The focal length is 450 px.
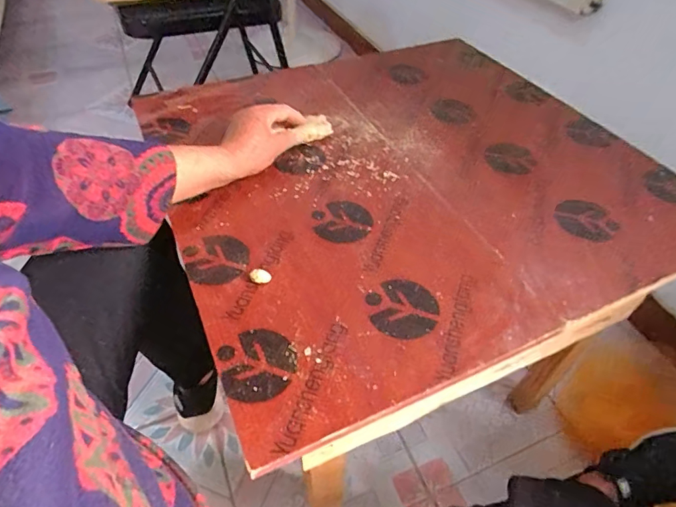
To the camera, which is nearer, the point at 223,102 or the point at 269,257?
the point at 269,257

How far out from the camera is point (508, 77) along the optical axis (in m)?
0.834

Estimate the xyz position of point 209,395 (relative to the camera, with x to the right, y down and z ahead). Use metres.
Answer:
(-0.227, 0.253, 0.809)

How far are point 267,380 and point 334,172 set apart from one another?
0.980ft

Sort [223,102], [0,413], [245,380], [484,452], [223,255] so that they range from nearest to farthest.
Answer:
[0,413], [245,380], [223,255], [223,102], [484,452]

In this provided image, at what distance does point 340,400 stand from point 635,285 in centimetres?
33.3

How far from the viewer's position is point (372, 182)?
57.6cm

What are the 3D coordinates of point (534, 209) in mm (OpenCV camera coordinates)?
(246, -55, 563)

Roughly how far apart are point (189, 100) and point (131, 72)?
1367mm

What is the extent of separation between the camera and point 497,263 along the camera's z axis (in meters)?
0.495

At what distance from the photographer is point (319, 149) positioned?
2.044 ft

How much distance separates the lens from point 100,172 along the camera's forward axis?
40.0 cm

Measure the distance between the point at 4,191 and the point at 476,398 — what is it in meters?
0.844

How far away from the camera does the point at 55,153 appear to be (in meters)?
0.373

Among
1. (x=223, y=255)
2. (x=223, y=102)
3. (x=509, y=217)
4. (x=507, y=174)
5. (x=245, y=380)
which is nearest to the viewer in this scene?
(x=245, y=380)

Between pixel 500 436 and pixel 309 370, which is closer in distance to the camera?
pixel 309 370

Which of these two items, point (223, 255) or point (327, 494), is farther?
point (327, 494)

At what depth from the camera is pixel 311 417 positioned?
1.192 feet

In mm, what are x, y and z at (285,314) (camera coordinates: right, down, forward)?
(-49, 57, 431)

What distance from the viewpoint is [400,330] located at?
42.6 centimetres

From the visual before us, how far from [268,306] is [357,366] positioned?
0.343ft

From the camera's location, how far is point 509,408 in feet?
2.934

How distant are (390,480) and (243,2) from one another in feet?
3.948
